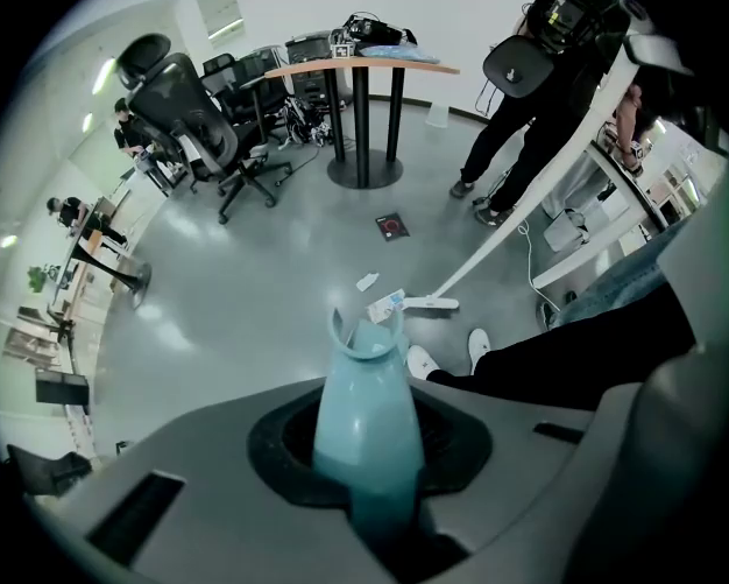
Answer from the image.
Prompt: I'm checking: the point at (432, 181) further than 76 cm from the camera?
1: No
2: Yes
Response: 2

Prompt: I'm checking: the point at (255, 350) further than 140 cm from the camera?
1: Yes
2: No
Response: 2

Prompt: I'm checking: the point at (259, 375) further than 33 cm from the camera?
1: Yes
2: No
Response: 1

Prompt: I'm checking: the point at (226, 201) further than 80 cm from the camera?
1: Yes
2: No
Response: 1

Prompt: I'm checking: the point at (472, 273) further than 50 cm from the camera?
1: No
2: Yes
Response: 2

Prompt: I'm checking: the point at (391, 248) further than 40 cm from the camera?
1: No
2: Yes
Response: 2

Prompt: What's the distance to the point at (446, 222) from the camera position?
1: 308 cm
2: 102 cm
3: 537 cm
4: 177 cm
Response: 2

